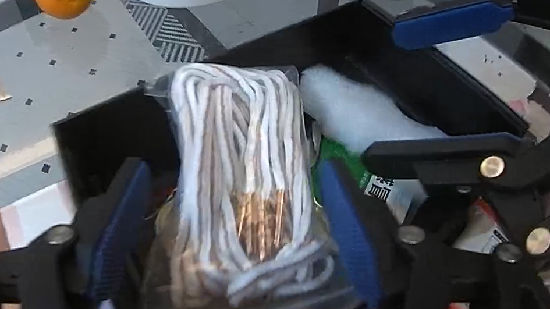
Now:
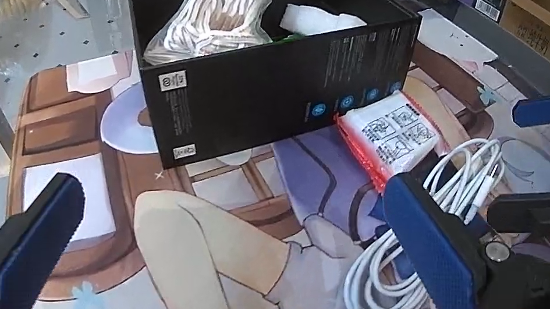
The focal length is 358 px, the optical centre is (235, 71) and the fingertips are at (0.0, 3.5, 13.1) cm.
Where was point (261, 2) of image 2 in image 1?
[299, 131]
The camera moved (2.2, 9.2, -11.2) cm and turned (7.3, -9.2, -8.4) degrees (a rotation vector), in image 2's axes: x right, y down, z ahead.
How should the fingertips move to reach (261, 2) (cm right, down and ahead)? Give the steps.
Same point in image 1: (299, 131)
Lens distortion: small
Corrected for the turn = (299, 131) rotated by (-7.3, 9.2, 8.4) degrees = (350, 197)
Disparity in y = 197 - 2 = 195 px
Pixels from centre = 197 - 71 = 126 px
Depth = (focal length · move down - pixels from centre · move ahead) / disparity = (358 · 9.2 - 126 · (-11.2)) / 195 = (3293.6 - (-1411.2)) / 195 = 4704.8 / 195 = 24.1 cm
Right of the camera = (x - centre x) · depth / focal length = (261 - 235) · 24.1 / 358 = 1.8 cm
Down from the camera = (y - centre y) · depth / focal length = (2 - 71) · 24.1 / 358 = -4.6 cm
From the fingertips = (right, down, depth) - fingertips = (1.8, -4.6, 24.1) - (0.0, 3.5, 13.1) = (1.8, -8.1, 11.0) cm
Between the fingers? no
